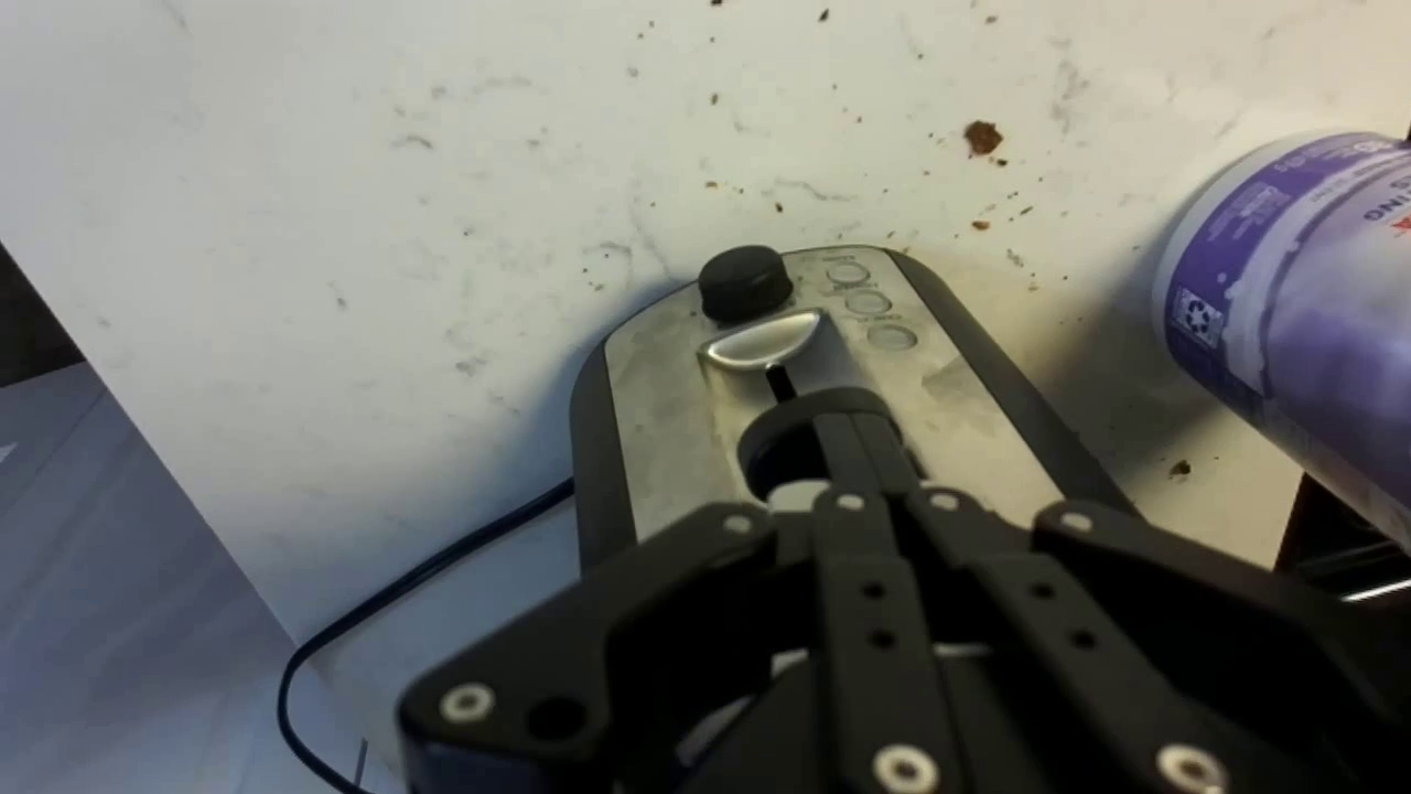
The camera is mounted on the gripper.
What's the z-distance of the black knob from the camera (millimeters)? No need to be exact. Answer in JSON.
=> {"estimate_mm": 242}
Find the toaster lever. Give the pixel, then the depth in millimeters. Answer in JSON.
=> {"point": [764, 440], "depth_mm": 200}
